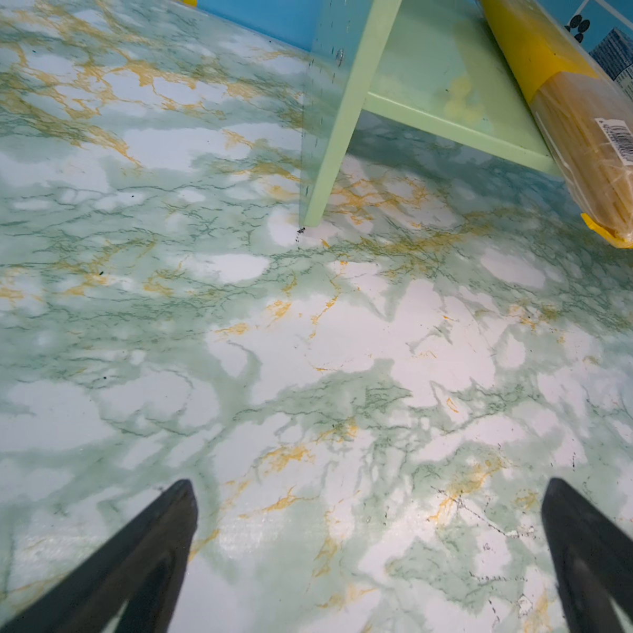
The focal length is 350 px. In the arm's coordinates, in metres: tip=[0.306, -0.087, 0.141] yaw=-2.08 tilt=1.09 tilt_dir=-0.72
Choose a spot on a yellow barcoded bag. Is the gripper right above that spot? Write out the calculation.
Yellow barcoded bag: at (632, 188)
Where the gripper would land: (275, 523)
Gap right in the image: about 0.157 m
Gap up in the image: about 0.151 m
Image right, in the arm's axes = (cos(yaw), sin(yaw)) = (cos(-2.08), sin(-2.08)) = (-0.487, -0.873)
Image up, in the arm's axes = (-sin(yaw), cos(yaw)) = (0.873, -0.487)
Move = gap right * image right + gap up * image up = 0.157 * (-0.487, -0.873) + 0.151 * (0.873, -0.487) = (0.055, -0.211) m
New position = tip + move = (0.306, -0.087) + (0.055, -0.211) = (0.361, -0.298) m
Length of the move = sqrt(0.055^2 + (-0.211)^2) = 0.218 m
Lined up (within 0.02 m)? 0.218 >= 0.02, so no
